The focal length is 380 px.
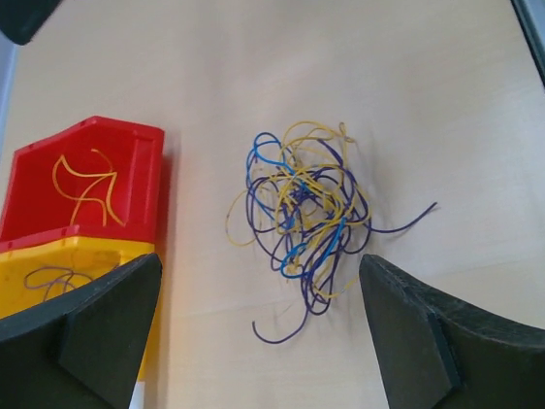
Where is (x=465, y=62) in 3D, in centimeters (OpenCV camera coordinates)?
(14.6, -10.7, 28.7)

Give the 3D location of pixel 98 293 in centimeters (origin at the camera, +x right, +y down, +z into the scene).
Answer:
(-4.7, 2.4, 10.1)

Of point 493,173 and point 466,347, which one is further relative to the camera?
point 493,173

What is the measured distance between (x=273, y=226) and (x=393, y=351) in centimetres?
21.9

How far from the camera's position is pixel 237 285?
32.6 cm

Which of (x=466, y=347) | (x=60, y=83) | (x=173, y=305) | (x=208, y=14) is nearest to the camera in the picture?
(x=466, y=347)

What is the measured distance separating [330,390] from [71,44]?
625 millimetres

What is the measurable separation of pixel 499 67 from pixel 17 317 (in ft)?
1.040

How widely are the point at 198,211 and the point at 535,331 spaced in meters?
0.325

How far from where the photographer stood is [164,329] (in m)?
0.351

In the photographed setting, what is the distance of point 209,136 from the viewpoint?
395 mm

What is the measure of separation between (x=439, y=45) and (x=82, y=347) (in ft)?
1.049

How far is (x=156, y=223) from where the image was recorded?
1.298 ft

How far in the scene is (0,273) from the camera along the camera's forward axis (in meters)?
0.387

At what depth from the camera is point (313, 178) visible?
31.6 cm

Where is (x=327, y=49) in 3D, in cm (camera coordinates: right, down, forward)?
(5.1, -14.3, 35.4)

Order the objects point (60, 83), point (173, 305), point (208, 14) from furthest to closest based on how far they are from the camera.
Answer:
1. point (60, 83)
2. point (208, 14)
3. point (173, 305)

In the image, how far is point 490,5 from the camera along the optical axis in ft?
0.956

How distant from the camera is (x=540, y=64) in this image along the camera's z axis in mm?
262

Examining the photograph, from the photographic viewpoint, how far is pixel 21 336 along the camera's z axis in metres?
0.071

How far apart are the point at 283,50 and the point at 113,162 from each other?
0.220m

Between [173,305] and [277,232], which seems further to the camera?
[173,305]

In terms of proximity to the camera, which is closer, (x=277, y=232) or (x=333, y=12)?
(x=277, y=232)
